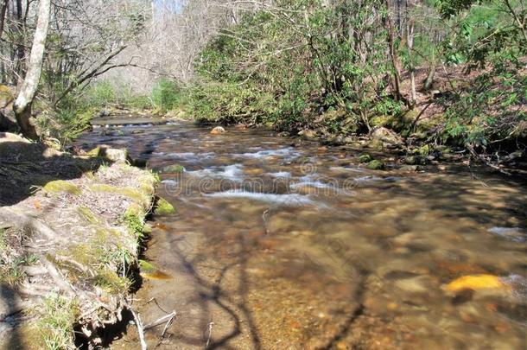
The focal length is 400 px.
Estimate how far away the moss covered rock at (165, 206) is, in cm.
586.3
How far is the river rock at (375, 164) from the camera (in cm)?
864.1
